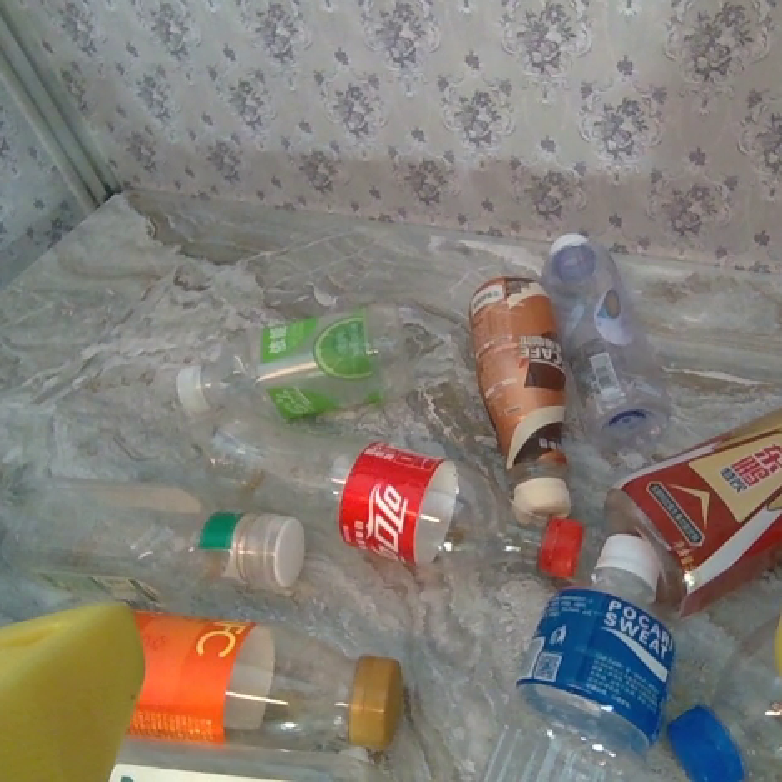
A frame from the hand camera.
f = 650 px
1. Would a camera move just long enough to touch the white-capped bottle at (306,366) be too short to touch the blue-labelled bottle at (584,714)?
No.
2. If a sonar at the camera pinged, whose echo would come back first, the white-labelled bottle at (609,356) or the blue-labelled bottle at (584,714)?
The blue-labelled bottle.
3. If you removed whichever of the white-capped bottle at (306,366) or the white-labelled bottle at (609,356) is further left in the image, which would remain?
The white-labelled bottle.
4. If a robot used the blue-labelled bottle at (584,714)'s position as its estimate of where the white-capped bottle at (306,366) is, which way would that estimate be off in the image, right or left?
Right.
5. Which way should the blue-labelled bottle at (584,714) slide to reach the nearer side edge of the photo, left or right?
Right.
